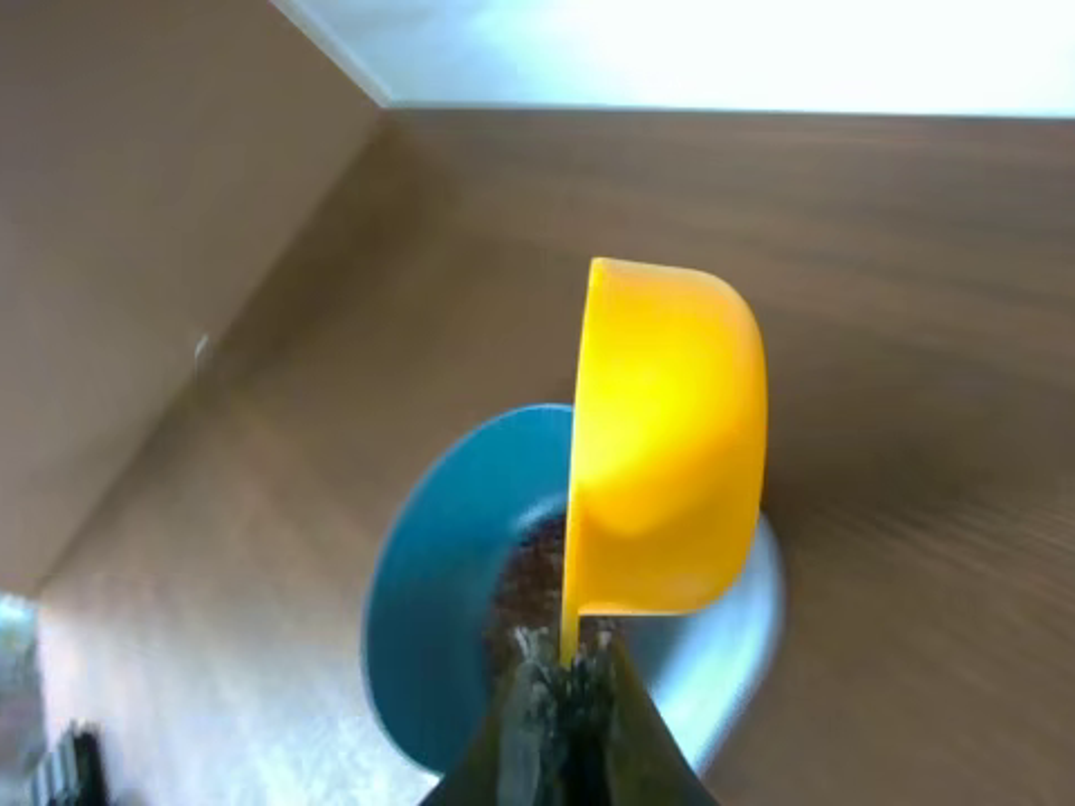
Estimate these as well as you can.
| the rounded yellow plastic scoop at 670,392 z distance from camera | 10.7 cm. |
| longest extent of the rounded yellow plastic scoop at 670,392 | 5.7 cm. |
